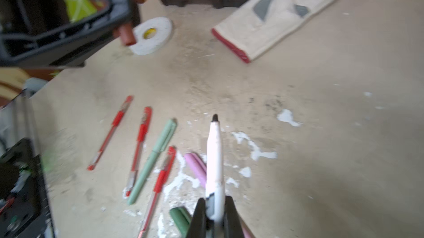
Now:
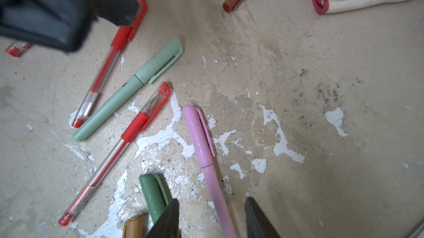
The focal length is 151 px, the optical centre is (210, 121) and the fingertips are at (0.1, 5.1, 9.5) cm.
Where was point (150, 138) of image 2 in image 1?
[171, 185]
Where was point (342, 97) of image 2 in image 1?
[284, 101]
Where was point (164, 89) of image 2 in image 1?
[170, 151]
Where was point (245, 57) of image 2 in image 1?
[212, 109]
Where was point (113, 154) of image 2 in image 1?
[151, 204]
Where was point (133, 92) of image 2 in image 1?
[154, 160]
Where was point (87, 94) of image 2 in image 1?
[129, 174]
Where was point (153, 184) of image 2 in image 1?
[179, 213]
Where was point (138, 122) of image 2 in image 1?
[161, 177]
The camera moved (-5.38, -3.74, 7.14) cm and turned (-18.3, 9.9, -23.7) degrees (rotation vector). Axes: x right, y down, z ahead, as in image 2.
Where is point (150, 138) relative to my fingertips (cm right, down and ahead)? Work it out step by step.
In image 1: (171, 185)
Lens distortion: small, but non-square pixels can throw off triangulation
Depth by eye ≈ 15.2 cm
Right of the camera = (x - centre x) · depth / focal length = (150 - 210) · 15.2 / 151 = -6.0 cm
Down from the camera = (y - centre y) · depth / focal length = (138 - 121) · 15.2 / 151 = 1.7 cm
From the fingertips = (right, down, depth) - fingertips = (-6.0, 1.7, 15.2) - (0.1, 5.1, 9.5) = (-6.1, -3.4, 5.7) cm
Between the fingers? no
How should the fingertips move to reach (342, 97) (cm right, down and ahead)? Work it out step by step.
In image 1: (284, 101)
Lens distortion: small
Corrected for the turn = (284, 101) rotated by (18.3, -9.9, 23.7) degrees = (269, 80)
Parallax in x = 269 - 342 = -73 px
Pixels from centre = 269 - 210 = 59 px
Depth = (focal length · move right - pixels from centre · move ahead) / parallax = (151 · (-5.38) - 59 · 7.14) / (-73) = (-812.38 - 421.26) / (-73) = -1233.64 / (-73) = 16.9 cm
Right of the camera = (x - centre x) · depth / focal length = (342 - 210) · 16.9 / 151 = 14.8 cm
Down from the camera = (y - centre y) · depth / focal length = (97 - 121) · 16.9 / 151 = -2.7 cm
From the fingertips = (right, down, depth) - fingertips = (14.8, -2.7, 16.9) - (0.1, 5.1, 9.5) = (14.7, -7.8, 7.4) cm
Between the fingers? no
